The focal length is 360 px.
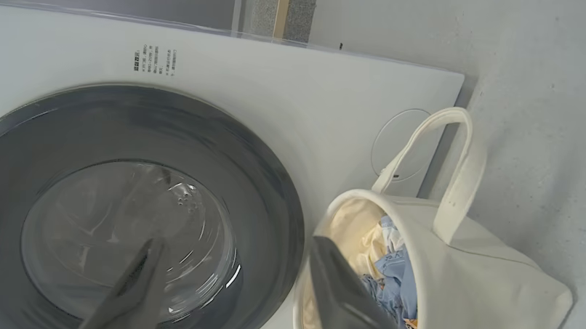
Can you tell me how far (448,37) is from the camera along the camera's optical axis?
0.615 meters

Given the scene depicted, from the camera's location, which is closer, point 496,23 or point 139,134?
point 139,134

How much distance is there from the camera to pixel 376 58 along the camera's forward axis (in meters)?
0.501

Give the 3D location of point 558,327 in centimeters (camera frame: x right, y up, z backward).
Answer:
(29.4, -18.1, -41.7)

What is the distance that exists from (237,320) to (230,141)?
30.1cm

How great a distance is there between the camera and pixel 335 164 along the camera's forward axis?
20.81 inches

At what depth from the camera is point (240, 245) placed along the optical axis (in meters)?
0.506

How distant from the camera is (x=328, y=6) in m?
0.991

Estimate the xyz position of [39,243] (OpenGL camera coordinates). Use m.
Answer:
(-0.334, -0.104, -0.420)

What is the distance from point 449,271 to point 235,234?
277 mm

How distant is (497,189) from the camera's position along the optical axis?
513mm

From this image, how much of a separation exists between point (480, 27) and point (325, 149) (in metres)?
0.288

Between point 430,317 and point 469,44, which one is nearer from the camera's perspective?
point 430,317

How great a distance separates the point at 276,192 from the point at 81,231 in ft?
0.900

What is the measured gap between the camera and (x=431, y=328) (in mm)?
345

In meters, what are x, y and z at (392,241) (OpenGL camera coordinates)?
(0.126, -0.100, -0.472)

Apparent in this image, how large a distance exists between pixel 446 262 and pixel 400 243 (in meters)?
0.097

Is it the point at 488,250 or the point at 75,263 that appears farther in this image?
the point at 75,263

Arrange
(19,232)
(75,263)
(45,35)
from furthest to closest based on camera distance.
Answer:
(75,263)
(19,232)
(45,35)

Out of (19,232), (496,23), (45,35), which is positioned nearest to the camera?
(45,35)

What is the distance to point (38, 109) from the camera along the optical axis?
1.095 feet

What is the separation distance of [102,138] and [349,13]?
0.715m

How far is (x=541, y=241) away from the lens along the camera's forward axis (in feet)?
1.487
